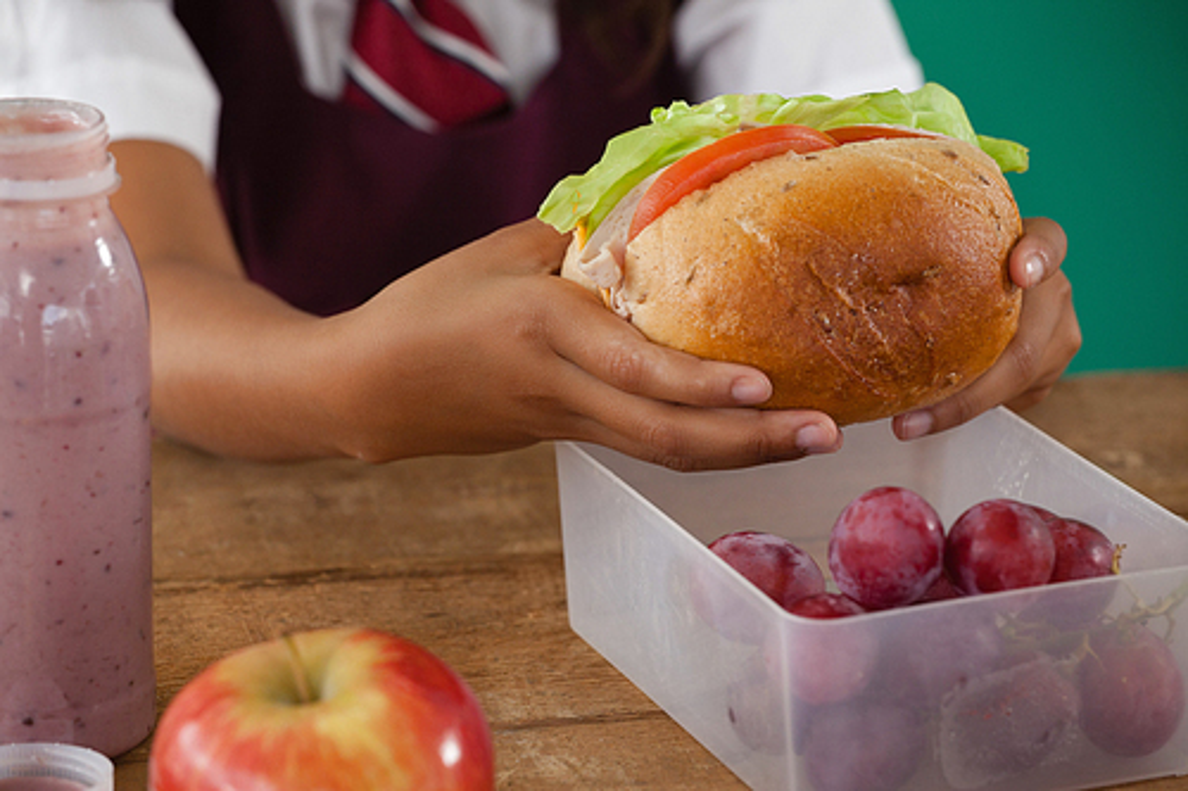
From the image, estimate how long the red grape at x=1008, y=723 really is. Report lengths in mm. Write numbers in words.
Thirty-three millimetres.

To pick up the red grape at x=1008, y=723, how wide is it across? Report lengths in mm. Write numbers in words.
Twenty-two millimetres.

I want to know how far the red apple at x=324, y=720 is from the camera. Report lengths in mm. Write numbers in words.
Three hundred forty-five millimetres.

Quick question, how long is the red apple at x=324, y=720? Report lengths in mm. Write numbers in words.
Sixty-two millimetres.

